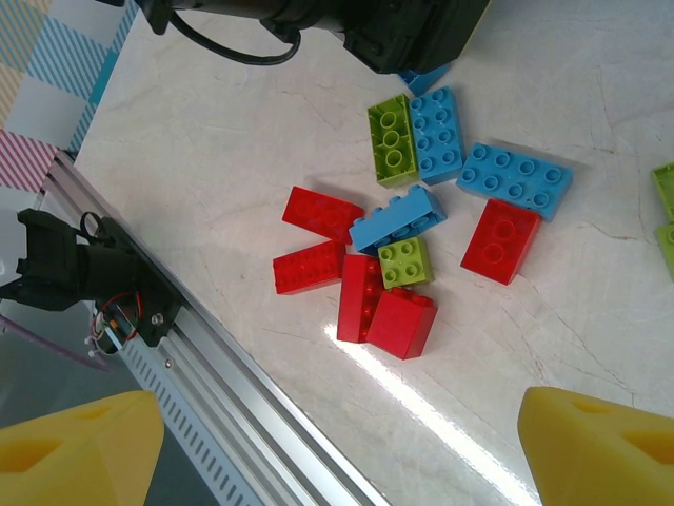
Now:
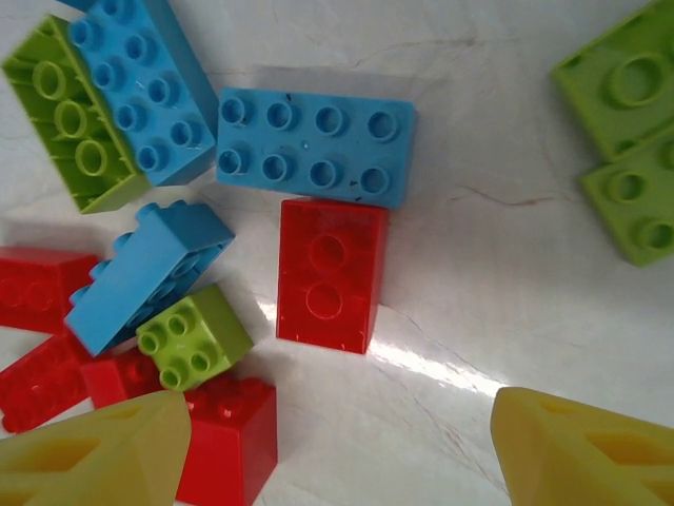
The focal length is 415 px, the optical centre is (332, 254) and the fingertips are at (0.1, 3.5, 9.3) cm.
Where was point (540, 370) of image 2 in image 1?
[606, 335]
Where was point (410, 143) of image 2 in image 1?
[564, 189]
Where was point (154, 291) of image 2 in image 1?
[398, 229]
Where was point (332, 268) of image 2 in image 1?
[503, 238]
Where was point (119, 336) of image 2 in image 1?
[367, 248]
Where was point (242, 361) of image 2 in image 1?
[425, 286]
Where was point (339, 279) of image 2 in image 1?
[505, 245]
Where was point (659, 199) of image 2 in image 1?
out of view
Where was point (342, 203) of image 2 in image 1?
[520, 208]
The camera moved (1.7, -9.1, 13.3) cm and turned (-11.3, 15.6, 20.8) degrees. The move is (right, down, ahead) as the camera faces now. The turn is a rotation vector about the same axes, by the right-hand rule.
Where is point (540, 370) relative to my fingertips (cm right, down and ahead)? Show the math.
In image 1: (606, 335)
Lens distortion: small
Corrected for the turn = (606, 335) rotated by (11.3, -15.6, -20.8) degrees = (463, 178)
Shift in y = 178 - 370 = -192 px
Pixels from centre = 178 - 254 = -76 px
Depth = (focal length * move down - pixels from centre * move ahead) / shift = (415 * (-9.1) - (-76) * 13.3) / (-192) = (-3776.5 - (-1010.8)) / (-192) = -2765.7 / (-192) = 14.4 cm
Right of the camera = (x - centre x) * depth / focal length = (540 - 332) * 14.4 / 415 = 7.2 cm
Down from the camera = (y - centre y) * depth / focal length = (370 - 254) * 14.4 / 415 = 4.0 cm
Offset = (right, down, depth) - fingertips = (7.2, 4.0, 14.4) - (0.1, 3.5, 9.3) = (7.1, 0.5, 5.1) cm
Between the fingers? no
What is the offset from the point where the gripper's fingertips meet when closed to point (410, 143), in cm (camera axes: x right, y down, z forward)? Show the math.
In image 1: (564, 189)
Lens distortion: small
Corrected for the turn = (564, 189) rotated by (11.3, -15.6, -20.8) degrees = (395, 56)
Shift in y = 56 - 143 = -87 px
Pixels from centre = 56 - 254 = -198 px
Depth = (focal length * move down - pixels from centre * move ahead) / shift = (415 * (-9.1) - (-198) * 13.3) / (-87) = (-3776.5 - (-2633.4)) / (-87) = -1143.1 / (-87) = 13.1 cm
Right of the camera = (x - centre x) * depth / focal length = (410 - 332) * 13.1 / 415 = 2.5 cm
Down from the camera = (y - centre y) * depth / focal length = (143 - 254) * 13.1 / 415 = -3.5 cm
Offset = (right, down, depth) - fingertips = (2.5, -3.5, 13.1) - (0.1, 3.5, 9.3) = (2.4, -7.0, 3.8) cm
Between the fingers? no
